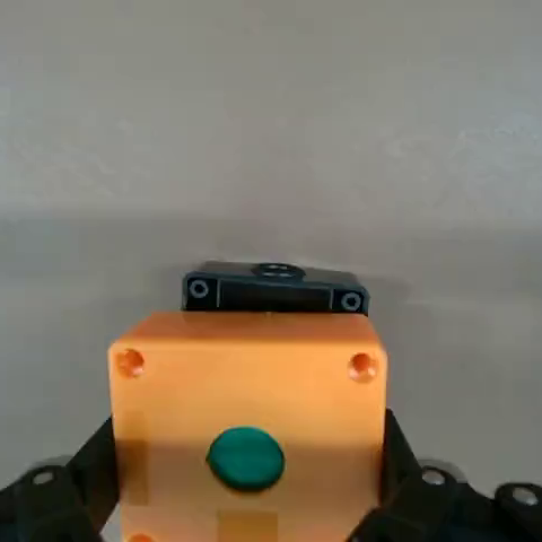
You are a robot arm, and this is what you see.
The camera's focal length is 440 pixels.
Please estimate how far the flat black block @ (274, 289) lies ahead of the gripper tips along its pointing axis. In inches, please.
Estimated 0.4 in.

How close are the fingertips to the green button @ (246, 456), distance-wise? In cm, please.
Roughly 3.2 cm.

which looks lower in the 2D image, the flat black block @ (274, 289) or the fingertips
In the 2D image, the fingertips appear lower than the flat black block @ (274, 289).

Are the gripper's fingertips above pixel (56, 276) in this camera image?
Nope.

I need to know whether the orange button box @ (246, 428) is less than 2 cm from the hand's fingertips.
nope

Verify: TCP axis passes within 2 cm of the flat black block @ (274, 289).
nope

